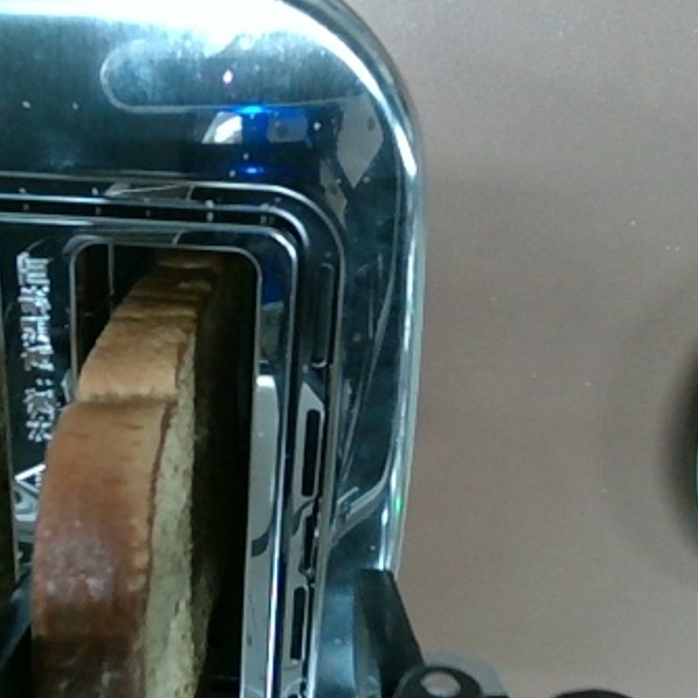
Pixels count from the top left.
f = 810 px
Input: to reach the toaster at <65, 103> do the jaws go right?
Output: no
